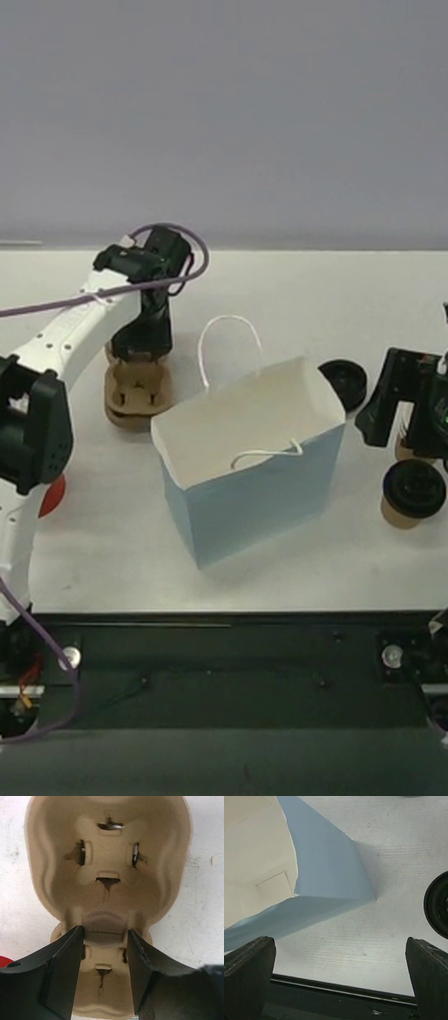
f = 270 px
Question: Need the left-right offset of the bag at (x=322, y=860) wrt the fingertips. Give it in cm.
Answer: 1.4 to the left

Question: How far does the arm still need to advance before the fingertips are even with the bag at (x=322, y=860), in cm? Number only.
Answer: 10.2

